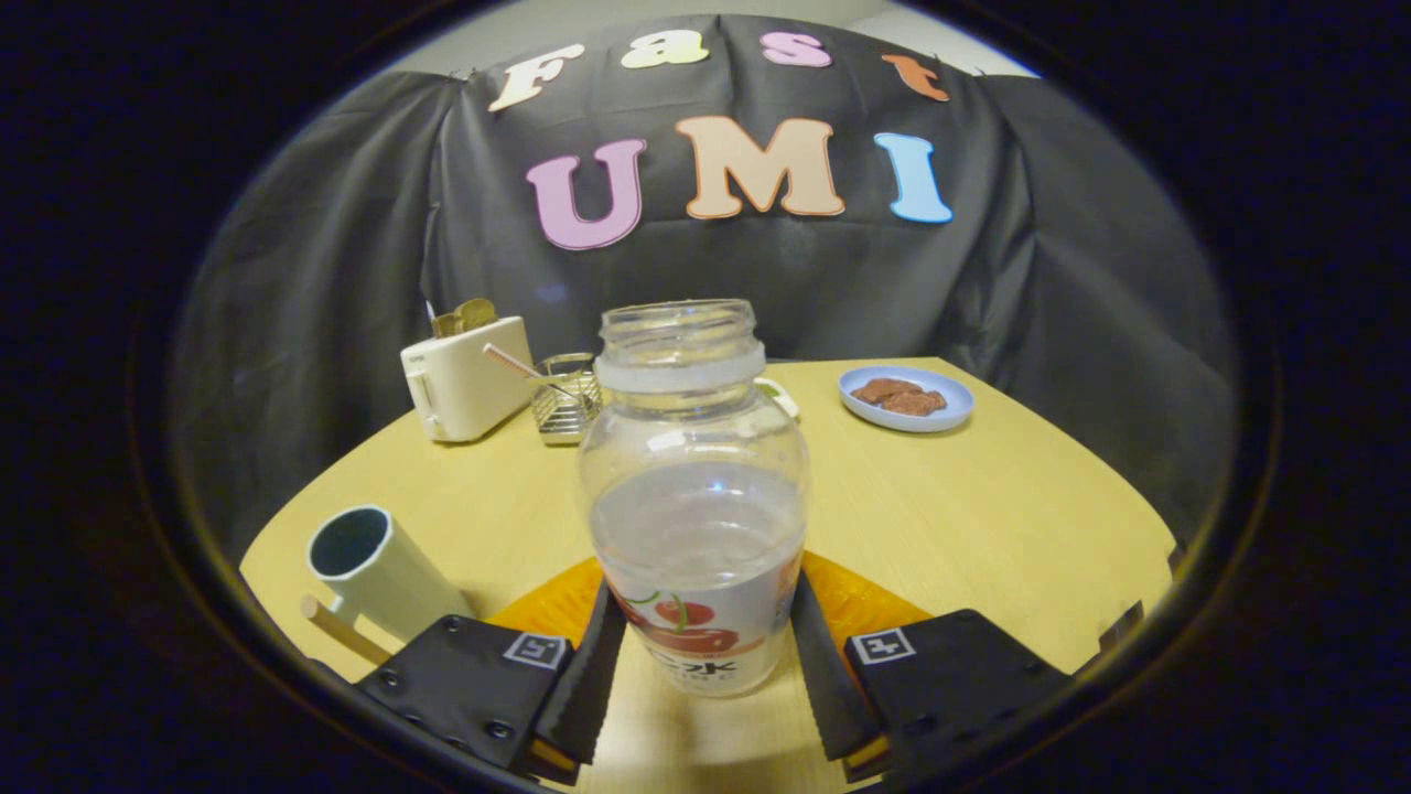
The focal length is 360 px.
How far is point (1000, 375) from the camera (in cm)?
72.0
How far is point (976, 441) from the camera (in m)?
0.358
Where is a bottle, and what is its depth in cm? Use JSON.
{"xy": [692, 455], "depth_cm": 8.5}
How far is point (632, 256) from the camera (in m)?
0.715
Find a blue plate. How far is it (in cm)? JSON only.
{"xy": [948, 417], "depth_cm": 36.8}
